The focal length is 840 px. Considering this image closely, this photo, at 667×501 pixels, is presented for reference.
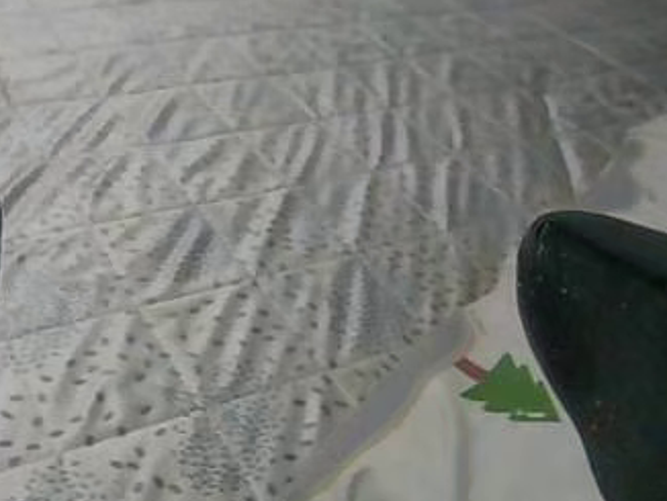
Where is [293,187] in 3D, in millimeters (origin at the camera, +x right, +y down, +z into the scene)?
(-38, -58, 760)

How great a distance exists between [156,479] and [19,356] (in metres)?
0.130

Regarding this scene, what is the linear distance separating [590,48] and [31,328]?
85.2 centimetres

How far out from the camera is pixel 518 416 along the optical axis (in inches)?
17.29

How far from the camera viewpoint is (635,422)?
86 mm

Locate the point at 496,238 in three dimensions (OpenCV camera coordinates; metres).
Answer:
(0.141, -0.012, 0.766)

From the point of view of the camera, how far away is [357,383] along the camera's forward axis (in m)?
0.598

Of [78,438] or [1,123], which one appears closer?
[78,438]

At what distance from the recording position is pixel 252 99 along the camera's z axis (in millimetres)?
863

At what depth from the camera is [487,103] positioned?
3.153ft

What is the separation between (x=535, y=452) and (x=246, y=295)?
27.7 cm

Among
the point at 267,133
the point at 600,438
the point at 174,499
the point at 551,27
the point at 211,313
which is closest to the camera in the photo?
the point at 600,438

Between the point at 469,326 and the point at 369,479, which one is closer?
the point at 369,479

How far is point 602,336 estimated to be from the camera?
9.2 cm

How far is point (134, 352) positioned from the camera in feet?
1.875

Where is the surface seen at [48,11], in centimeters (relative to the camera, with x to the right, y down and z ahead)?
(-33.9, -28.4, 92.8)

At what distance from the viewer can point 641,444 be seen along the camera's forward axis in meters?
0.086

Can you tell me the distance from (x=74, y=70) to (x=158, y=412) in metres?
0.447

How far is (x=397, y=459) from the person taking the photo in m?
0.437

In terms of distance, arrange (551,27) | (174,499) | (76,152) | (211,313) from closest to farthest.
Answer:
(174,499), (211,313), (76,152), (551,27)

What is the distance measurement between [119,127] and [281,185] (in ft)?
0.551

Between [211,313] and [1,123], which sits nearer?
[211,313]

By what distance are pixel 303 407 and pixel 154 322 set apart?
124 millimetres
